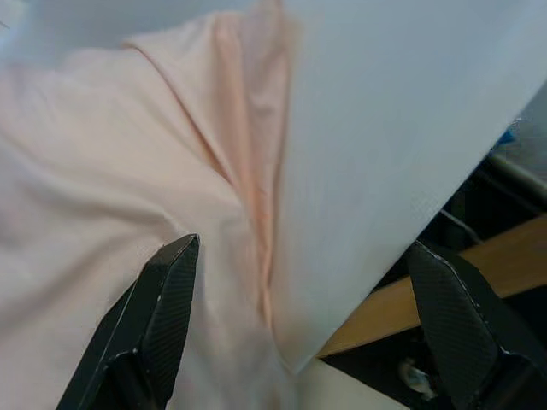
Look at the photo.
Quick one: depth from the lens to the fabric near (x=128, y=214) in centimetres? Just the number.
12.9

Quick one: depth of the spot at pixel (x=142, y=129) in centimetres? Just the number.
14.6

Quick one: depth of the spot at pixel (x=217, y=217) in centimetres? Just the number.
14.6

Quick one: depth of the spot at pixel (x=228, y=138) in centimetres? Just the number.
16.1

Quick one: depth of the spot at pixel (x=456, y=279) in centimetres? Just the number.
8.5

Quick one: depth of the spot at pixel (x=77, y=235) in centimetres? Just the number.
12.3

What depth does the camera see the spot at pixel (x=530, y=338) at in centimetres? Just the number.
7.0

